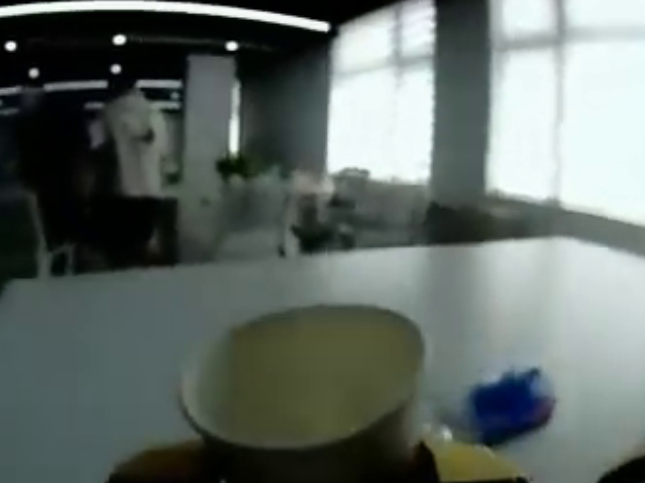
Do you think the blue pack at pixel x=511, y=402 or the white table at pixel x=121, y=357 is closer to the camera? Format: JSON
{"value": "blue pack"}
Guess how far the surface at x=419, y=94 is from the lens. Give it in meters. Format: JSON
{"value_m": 3.40}
From the camera, how far is the surface at x=273, y=265? Give it in meters. Format: JSON
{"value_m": 1.08}
Is the surface at x=458, y=178 further back in the scene than the surface at x=314, y=261? Format: JSON
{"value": true}
Do you think the surface at x=603, y=14 or the surface at x=341, y=92 is closer to the camera? Format: JSON
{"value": "surface at x=603, y=14"}
